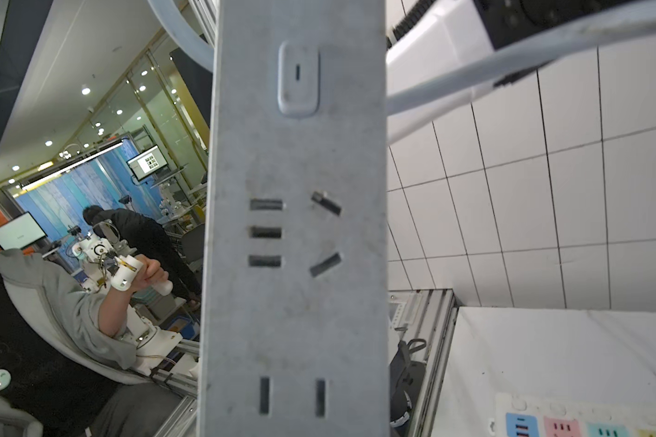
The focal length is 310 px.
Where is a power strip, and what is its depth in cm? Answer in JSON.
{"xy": [292, 260], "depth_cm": 7.6}
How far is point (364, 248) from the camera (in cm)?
7.6
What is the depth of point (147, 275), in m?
0.818
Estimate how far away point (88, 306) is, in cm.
83.7
